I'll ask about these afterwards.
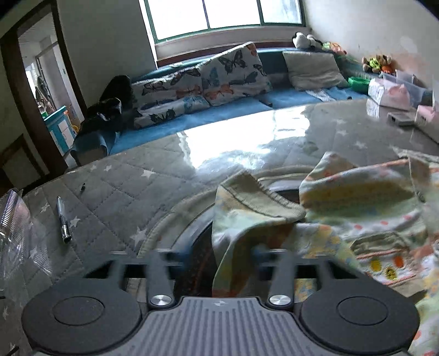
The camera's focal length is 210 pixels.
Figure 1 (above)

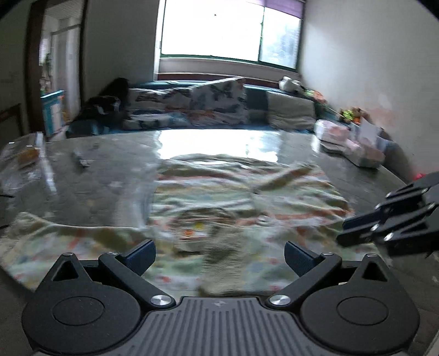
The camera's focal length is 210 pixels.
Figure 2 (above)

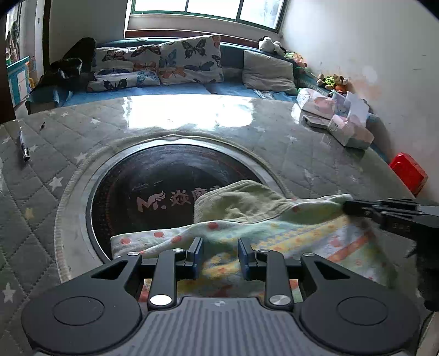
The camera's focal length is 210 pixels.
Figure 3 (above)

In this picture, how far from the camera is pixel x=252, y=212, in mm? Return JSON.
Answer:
{"result_mm": 217}
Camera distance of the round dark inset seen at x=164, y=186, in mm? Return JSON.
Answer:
{"result_mm": 253}
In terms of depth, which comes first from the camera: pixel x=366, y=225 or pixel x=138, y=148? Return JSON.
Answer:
{"result": "pixel x=366, y=225"}
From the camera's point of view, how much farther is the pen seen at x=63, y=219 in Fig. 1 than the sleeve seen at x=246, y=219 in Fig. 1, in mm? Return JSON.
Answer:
{"result_mm": 93}
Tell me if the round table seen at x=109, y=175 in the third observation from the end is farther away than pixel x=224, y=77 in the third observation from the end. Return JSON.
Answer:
{"result": false}
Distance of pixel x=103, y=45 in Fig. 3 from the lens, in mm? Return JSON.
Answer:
{"result_mm": 1213}
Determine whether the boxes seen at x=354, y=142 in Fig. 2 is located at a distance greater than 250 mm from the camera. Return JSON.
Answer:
{"result": true}
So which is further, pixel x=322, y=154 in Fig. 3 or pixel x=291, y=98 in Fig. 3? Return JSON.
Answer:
{"result": "pixel x=291, y=98 in Fig. 3"}
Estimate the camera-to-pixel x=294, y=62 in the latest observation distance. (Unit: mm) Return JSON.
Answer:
{"result_mm": 1946}
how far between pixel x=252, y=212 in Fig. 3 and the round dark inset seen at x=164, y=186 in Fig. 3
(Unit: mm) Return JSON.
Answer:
{"result_mm": 114}
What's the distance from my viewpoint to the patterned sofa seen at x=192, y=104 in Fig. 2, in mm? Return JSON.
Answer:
{"result_mm": 1763}
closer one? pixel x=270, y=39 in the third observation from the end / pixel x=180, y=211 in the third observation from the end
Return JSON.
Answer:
{"result": "pixel x=180, y=211 in the third observation from the end"}
